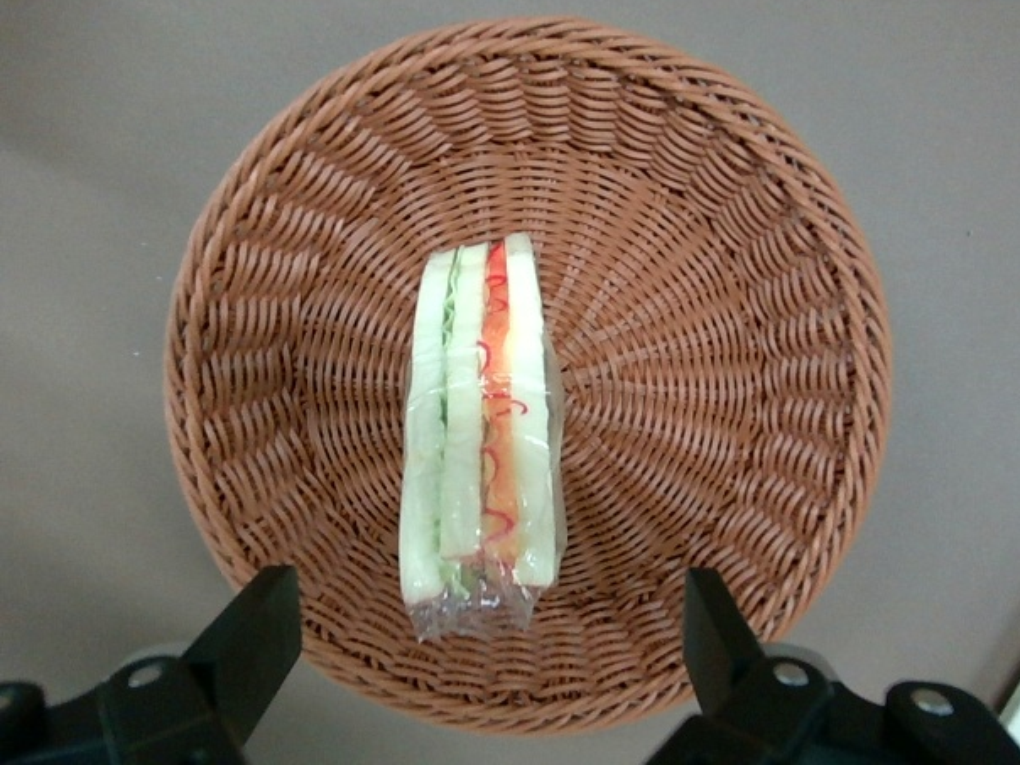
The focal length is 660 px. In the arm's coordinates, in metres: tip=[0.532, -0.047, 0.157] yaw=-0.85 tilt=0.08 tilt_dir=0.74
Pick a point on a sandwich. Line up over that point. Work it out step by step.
Sandwich: at (482, 436)
Spot straight below the gripper: (504, 529)
Error right in the image ≈ -0.009 m
Error up in the image ≈ 0.025 m
Image right, in the arm's axes = (cos(yaw), sin(yaw)) = (cos(-0.85), sin(-0.85)) = (0.660, -0.751)
Image up, in the arm's axes = (-sin(yaw), cos(yaw)) = (0.751, 0.660)
Move = error right · image right + error up · image up = -0.009 · (0.660, -0.751) + 0.025 · (0.751, 0.660) = (0.013, 0.023) m
New position = tip + move = (0.532, -0.047) + (0.013, 0.023) = (0.545, -0.024) m
Distance to move = √(0.013² + 0.023²) = 0.026 m
Already lined up (within 0.02 m)? 0.026 ≥ 0.02, so no
